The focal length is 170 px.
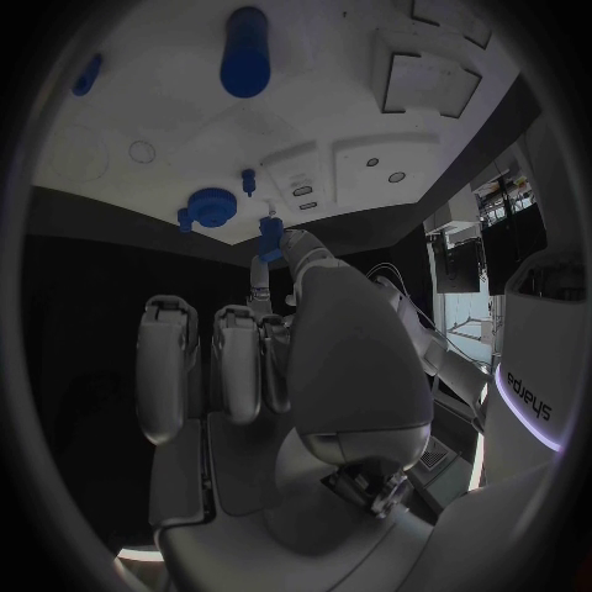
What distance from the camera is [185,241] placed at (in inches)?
10.71

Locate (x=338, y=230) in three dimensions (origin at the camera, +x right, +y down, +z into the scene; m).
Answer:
(0.109, -0.124, 0.370)

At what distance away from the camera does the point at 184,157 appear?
0.104 meters

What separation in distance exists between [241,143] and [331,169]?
100mm

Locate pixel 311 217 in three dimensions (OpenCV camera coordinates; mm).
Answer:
(34, -112, 283)

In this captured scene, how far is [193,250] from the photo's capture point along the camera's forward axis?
327mm

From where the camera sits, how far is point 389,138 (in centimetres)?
11.2

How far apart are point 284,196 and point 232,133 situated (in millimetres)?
98

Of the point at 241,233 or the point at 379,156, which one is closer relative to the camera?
the point at 379,156

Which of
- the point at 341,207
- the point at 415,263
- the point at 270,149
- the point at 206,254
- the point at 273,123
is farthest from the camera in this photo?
the point at 415,263

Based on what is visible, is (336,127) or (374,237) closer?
(336,127)

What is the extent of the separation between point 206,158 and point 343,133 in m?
0.122

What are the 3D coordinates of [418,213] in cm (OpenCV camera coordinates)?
(28.0, -14.6, 28.7)

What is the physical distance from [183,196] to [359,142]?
189 mm

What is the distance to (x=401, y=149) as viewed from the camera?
11.7 cm

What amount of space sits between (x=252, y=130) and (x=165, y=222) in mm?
180

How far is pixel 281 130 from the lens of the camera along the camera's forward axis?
107mm

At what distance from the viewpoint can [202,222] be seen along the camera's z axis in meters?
0.179

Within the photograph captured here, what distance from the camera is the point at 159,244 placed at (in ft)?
0.814

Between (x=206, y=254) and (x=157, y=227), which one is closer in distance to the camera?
(x=157, y=227)

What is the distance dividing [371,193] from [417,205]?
0.136 metres

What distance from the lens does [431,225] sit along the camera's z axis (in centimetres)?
108.9

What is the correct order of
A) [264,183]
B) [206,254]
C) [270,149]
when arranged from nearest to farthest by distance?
[270,149] < [264,183] < [206,254]
